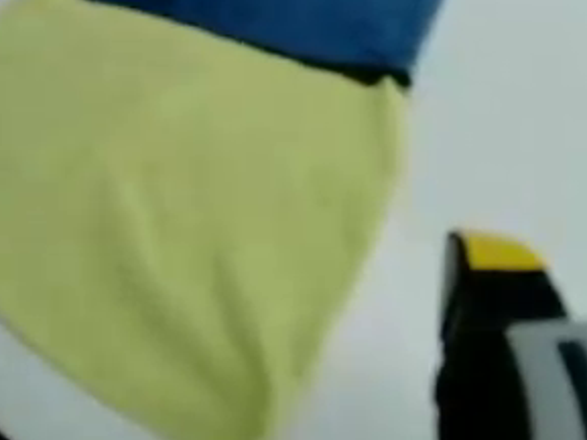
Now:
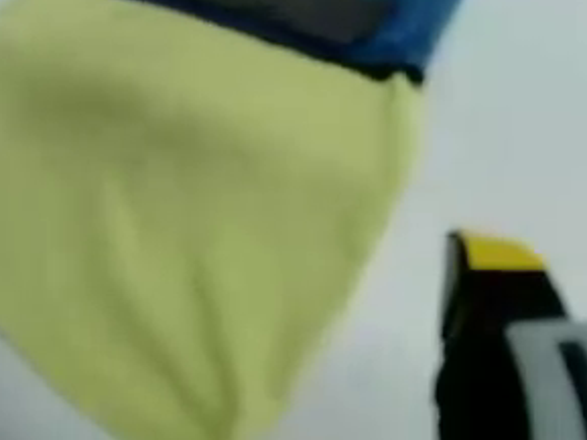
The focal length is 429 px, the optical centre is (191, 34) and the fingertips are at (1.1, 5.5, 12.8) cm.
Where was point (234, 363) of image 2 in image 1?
[260, 346]
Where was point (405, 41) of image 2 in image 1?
[390, 48]
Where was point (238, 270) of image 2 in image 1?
[251, 262]
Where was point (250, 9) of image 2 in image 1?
[241, 17]
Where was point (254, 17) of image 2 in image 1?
[245, 25]
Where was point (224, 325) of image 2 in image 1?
[243, 313]
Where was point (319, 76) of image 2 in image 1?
[311, 81]
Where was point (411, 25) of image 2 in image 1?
[395, 33]
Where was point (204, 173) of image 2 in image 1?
[206, 172]
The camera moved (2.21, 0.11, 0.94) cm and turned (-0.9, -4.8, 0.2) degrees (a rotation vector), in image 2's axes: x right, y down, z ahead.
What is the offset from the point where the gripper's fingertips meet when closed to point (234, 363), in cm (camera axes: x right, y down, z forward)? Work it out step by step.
Same point in image 1: (260, 346)
Lens distortion: too large to triangulate
Depth ≈ 13.4 cm
Right of the camera ≈ 1.7 cm
Down from the camera ≈ 13.2 cm
From the fingertips = (right, down, depth) - fingertips = (1.7, 13.2, 13.4) - (1.1, 5.5, 12.8) = (0.6, 7.7, 0.6) cm
Is that point where the fingertips would close? no
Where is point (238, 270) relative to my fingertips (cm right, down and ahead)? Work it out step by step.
Same point in image 1: (251, 262)
Lens distortion: large, but it mostly cancels out here
Corrected for the turn = (251, 262) rotated by (0.9, 4.8, -0.2) degrees = (288, 257)
Shift in x = 288 - 238 = 50 px
Pixels from centre = 288 - 191 = 97 px
Depth = (focal length · move right - pixels from centre · move ahead) / shift = (429 · 2.21 - 97 · 0.94) / 50 = (948.09 - 91.18) / 50 = 856.91 / 50 = 17.1 cm
Right of the camera ≈ 2.1 cm
Down from the camera ≈ 10.6 cm
From the fingertips = (right, down, depth) - fingertips = (2.1, 10.6, 17.1) - (1.1, 5.5, 12.8) = (1.0, 5.1, 4.3) cm
Is that point where the fingertips would close? no
